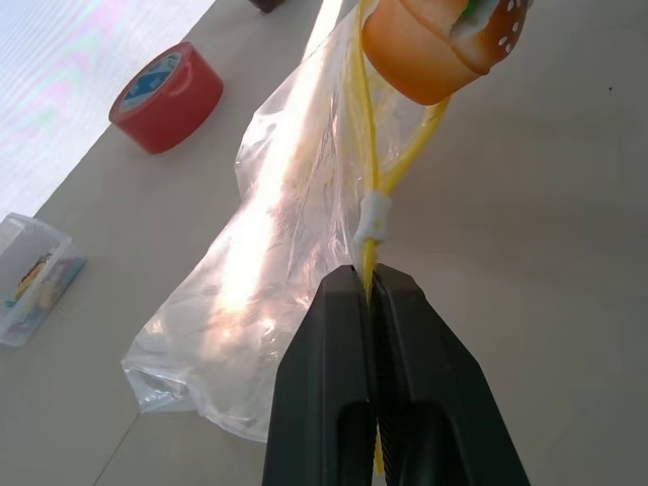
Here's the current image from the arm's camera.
**quick q: the point at (352, 269) farther from cam than the point at (217, 70)?**
no

**Quick one: depth of the point at (401, 393) in cm? Roughly is fine. Reply in plain English.**
The range from the camera to the point at (401, 393) is 6 centimeters.

**Between the point at (137, 457) and the point at (370, 260), how far is it in cm? Roughly is fine. Reply in plain English.**
As the crow flies, the point at (370, 260) to the point at (137, 457) is 19 centimeters.

**Give the depth of the point at (370, 260) relative to the camera. Answer in cm. Roughly is fine. Reply in plain English.**
The range from the camera to the point at (370, 260) is 9 centimeters.

**Compute the depth of the point at (137, 457) in camera coordinates. Answer in cm. Roughly is fine. Reply in plain English.**
The photo places the point at (137, 457) at a depth of 20 centimeters.

**Can you measure the point at (463, 370) to the point at (401, 393) in cm? Roughly is fine. Reply in plain English.**
Taking depth into account, the point at (463, 370) and the point at (401, 393) are 1 centimeter apart.

**What is the Euclidean distance between the point at (352, 269) and the point at (217, 70) in cm? Roughly is fine. Reply in plain English.**
The Euclidean distance from the point at (352, 269) to the point at (217, 70) measures 47 centimeters.

